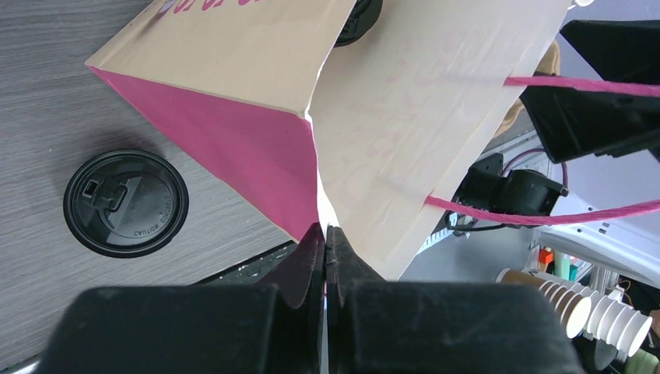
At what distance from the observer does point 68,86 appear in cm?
27.7

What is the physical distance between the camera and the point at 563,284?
705 millimetres

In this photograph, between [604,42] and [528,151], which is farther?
[528,151]

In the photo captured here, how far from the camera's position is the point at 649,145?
21.7cm

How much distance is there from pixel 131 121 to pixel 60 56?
6.9cm

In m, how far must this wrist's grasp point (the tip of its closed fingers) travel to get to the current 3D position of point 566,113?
0.221

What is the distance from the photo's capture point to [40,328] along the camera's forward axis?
0.310 m

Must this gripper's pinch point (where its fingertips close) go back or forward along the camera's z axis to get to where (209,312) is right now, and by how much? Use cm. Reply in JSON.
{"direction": "back", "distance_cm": 11.7}

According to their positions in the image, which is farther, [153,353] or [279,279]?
[279,279]

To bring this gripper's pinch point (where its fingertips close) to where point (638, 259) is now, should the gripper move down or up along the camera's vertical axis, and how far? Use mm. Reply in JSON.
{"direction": "down", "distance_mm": 76}

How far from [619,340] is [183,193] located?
83.2cm

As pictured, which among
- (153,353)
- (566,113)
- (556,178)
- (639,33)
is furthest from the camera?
(556,178)

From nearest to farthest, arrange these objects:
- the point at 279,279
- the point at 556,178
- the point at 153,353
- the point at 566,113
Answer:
the point at 153,353 < the point at 279,279 < the point at 566,113 < the point at 556,178

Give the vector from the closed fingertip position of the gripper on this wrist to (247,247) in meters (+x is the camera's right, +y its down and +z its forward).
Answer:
(-0.097, 0.052, 0.258)

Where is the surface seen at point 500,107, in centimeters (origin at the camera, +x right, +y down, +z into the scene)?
(9.9, -4.8, 19.4)

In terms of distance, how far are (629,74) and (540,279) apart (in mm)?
557

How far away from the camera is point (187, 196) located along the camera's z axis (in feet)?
1.048

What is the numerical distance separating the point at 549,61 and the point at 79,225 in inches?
25.03

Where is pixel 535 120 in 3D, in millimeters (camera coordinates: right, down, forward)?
(167, -56, 271)

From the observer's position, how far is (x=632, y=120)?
0.220 meters

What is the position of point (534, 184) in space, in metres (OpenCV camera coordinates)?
(0.298, -0.007, 0.487)

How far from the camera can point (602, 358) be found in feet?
5.723

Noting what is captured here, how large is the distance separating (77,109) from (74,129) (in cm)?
1.8

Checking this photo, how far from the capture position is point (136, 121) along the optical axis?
12.19 inches

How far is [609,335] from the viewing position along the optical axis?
2.176 feet

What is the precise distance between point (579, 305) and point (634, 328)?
0.342 ft
